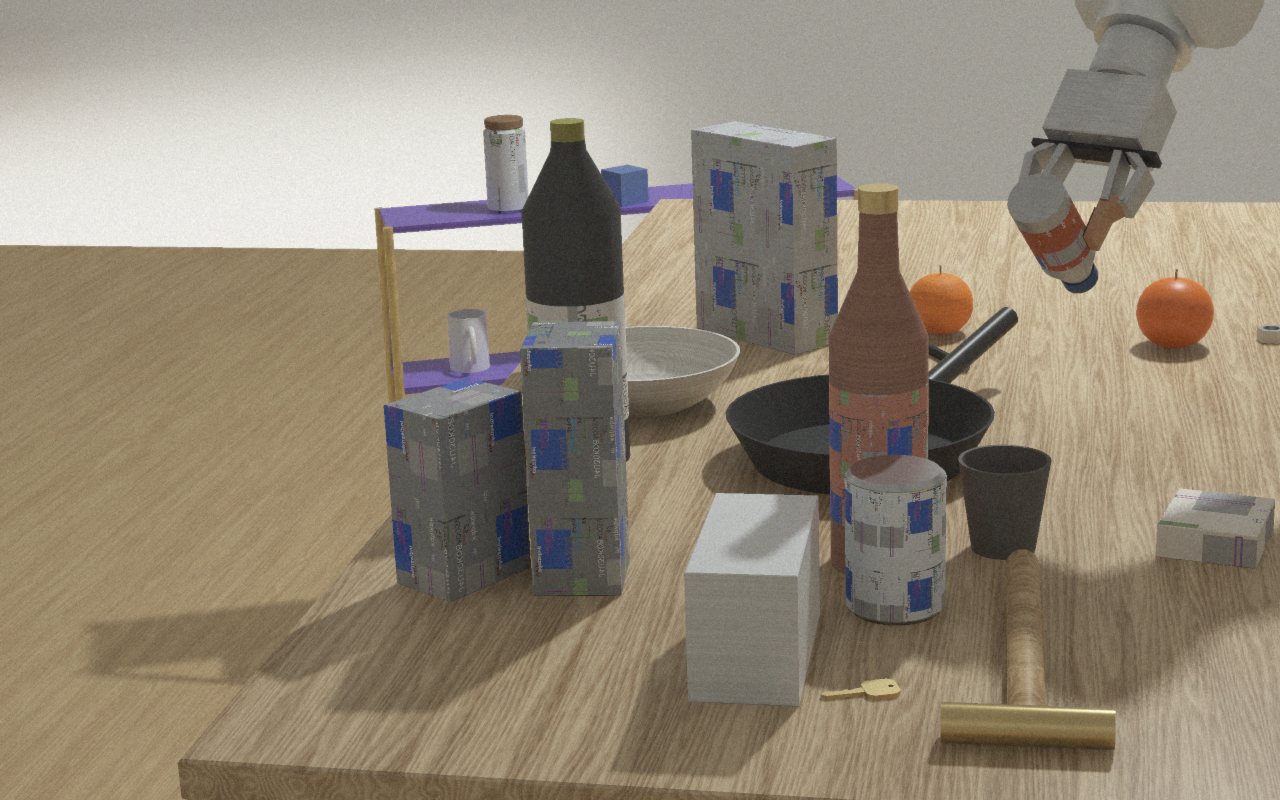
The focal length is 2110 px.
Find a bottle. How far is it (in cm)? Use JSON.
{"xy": [875, 359], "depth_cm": 158.3}
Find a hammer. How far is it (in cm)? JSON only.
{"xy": [1026, 685], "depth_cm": 139.0}
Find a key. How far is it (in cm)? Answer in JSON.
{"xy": [869, 690], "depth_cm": 144.1}
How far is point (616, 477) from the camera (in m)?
1.594
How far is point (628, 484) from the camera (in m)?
1.865
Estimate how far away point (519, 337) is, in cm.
567.8
